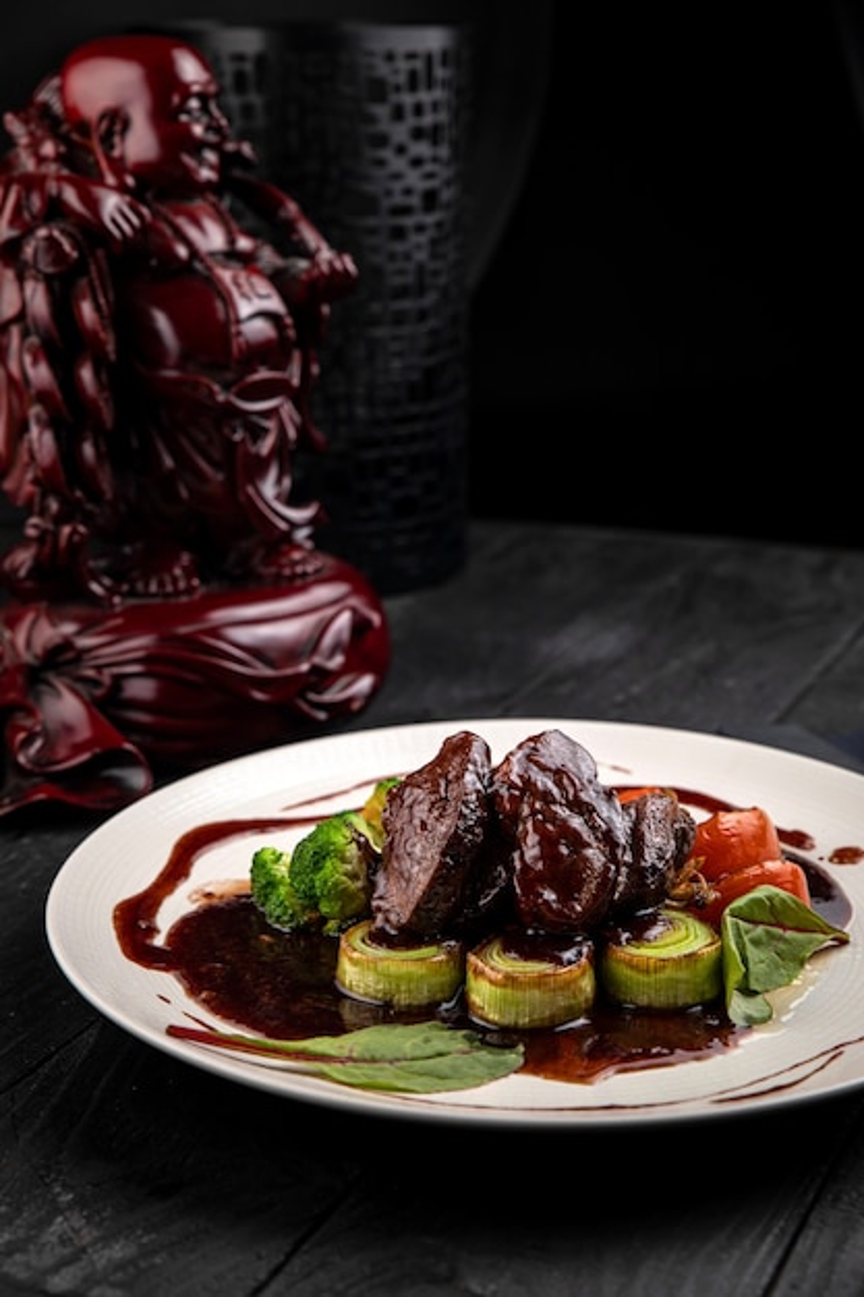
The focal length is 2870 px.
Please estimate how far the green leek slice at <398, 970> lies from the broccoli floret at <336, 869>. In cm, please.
5.1 cm
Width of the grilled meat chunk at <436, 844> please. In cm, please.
3.6 cm
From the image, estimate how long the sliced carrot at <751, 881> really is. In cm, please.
3.5 cm
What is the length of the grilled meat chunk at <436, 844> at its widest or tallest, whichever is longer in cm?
6.3 cm
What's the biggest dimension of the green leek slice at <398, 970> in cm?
3.7 cm
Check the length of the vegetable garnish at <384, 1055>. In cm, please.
9.8 cm
